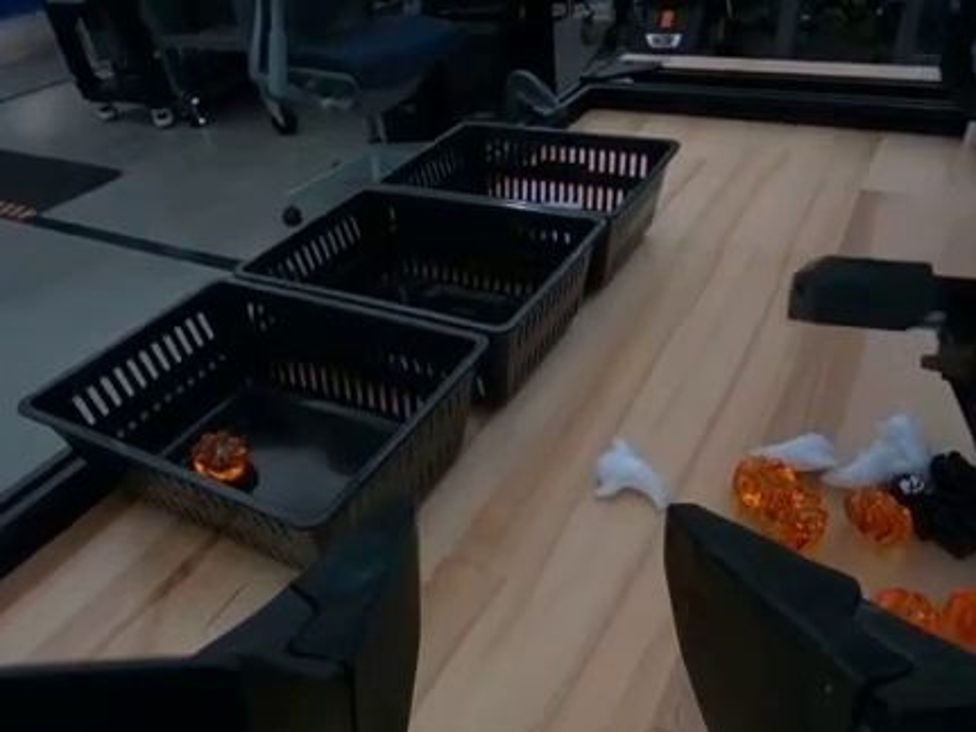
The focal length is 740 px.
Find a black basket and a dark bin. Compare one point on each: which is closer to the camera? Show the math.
Black basket: at (329, 377), depth ~ 34.7 cm
Dark bin: at (555, 168), depth ~ 47.5 cm
Depths: 34.7 < 47.5
Answer: black basket
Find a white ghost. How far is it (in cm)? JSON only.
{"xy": [626, 474], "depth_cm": 28.9}
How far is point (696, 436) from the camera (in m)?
0.311
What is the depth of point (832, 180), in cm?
49.7
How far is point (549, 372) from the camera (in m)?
0.355
